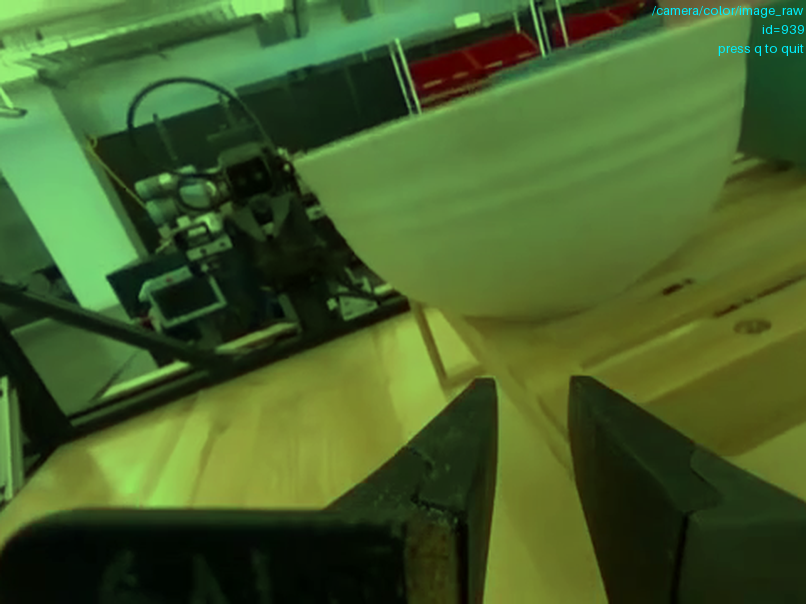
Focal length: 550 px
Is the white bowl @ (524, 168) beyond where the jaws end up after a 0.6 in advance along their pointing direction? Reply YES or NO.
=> YES
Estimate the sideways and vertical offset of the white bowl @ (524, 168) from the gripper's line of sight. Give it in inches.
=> 0.0 in to the left, then 1.6 in up
